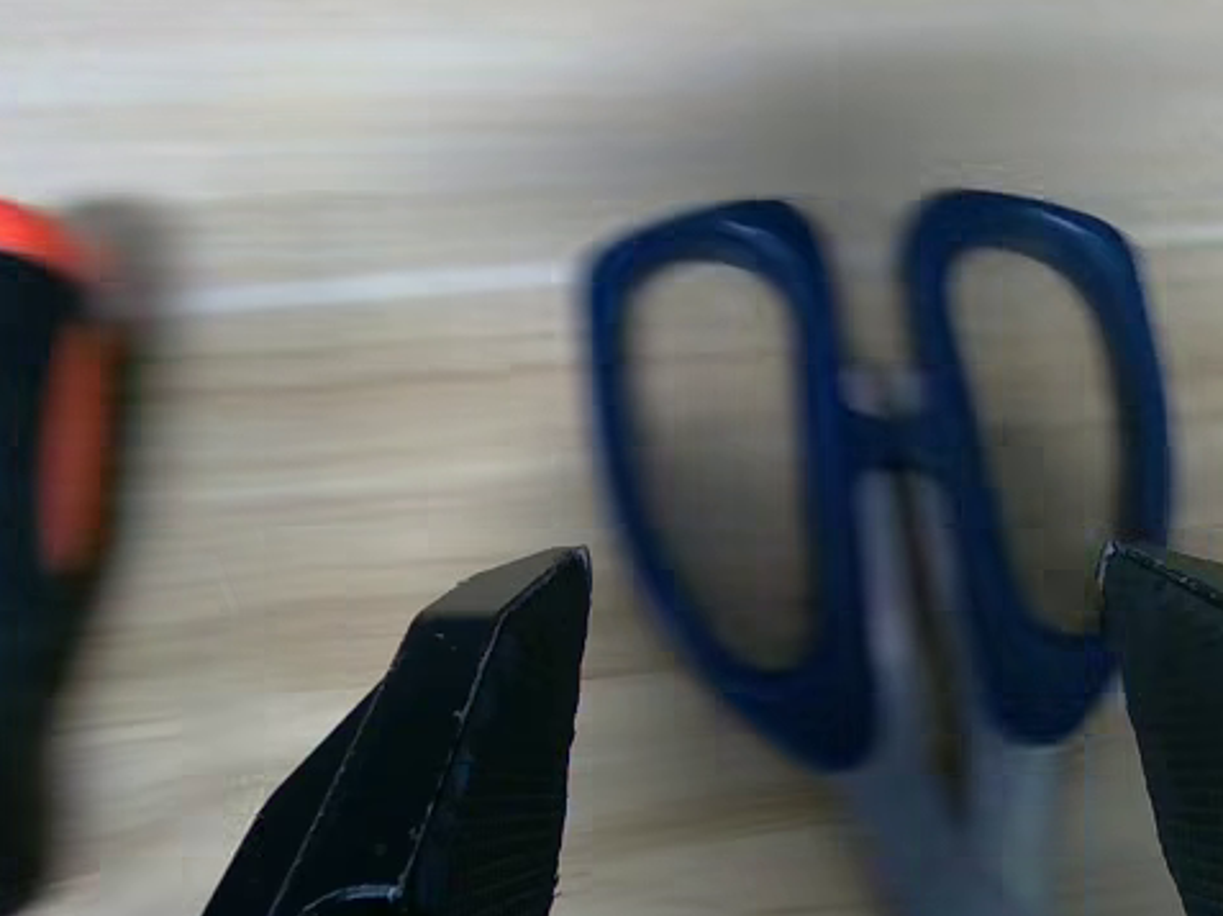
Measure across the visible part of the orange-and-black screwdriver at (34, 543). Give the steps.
Physical size ≈ 8.9 cm
Endpoints: (34, 209), (34, 896)
Apparent size = 896 - 209 = 687 px
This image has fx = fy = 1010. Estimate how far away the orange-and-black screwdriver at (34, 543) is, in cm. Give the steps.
Distance from the camera = focal length · physical size / apparent size = 1010 · 8.9 / 687 = 13.1 cm
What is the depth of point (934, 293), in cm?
15.4
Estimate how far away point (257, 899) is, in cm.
6.0
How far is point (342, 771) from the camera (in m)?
0.07
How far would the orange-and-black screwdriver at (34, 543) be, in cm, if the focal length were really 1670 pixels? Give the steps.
Distance from the camera = focal length · physical size / apparent size = 1670 · 8.9 / 687 = 21.6 cm
